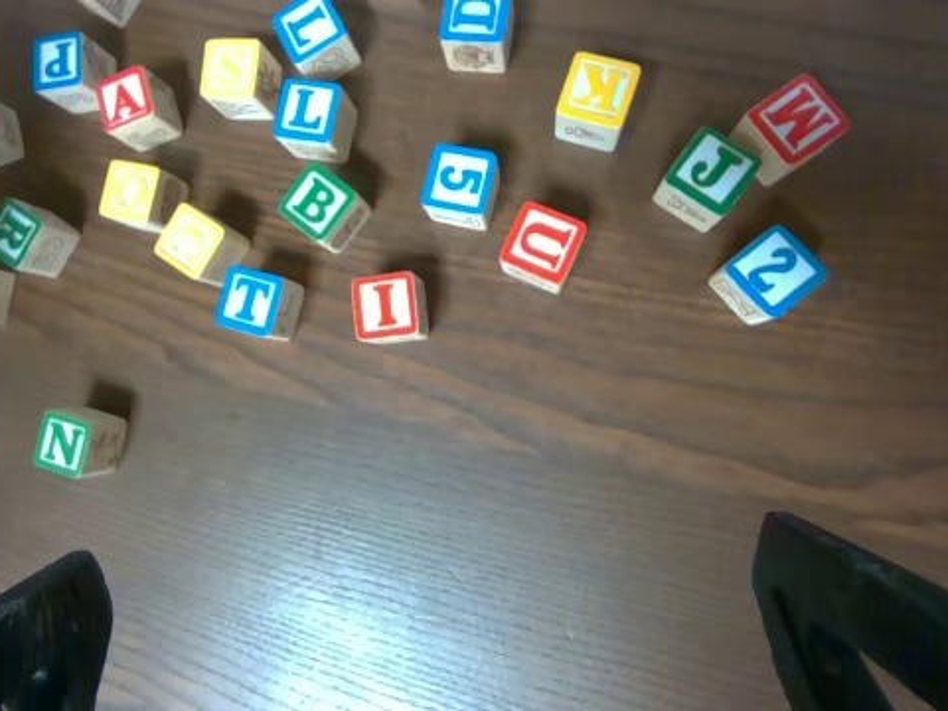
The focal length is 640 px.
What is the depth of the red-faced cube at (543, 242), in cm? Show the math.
Real size ≈ 3.2 cm
Endpoints: (528, 280), (555, 213)
Size in the image = √((555 - 528)² + (280 - 213)²) = 72 px
Depth = focal length × real size / size in the image = 640 × 3.2 / 72 = 28.4 cm
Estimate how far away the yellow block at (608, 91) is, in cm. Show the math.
Real size ≈ 3.0 cm
Endpoints: (566, 81), (633, 98)
Size in the image = √((633 - 566)² + (98 - 81)²) = 69 px
Depth = focal length × real size / size in the image = 640 × 3.0 / 69 = 27.8 cm
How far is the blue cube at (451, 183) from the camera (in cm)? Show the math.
Real size ≈ 3.1 cm
Endpoints: (428, 178), (493, 193)
Size in the image = √((493 - 428)² + (193 - 178)²) = 67 px
Depth = focal length × real size / size in the image = 640 × 3.1 / 67 = 29.6 cm
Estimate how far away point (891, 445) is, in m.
0.28
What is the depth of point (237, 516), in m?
0.34
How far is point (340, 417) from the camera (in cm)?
33.0
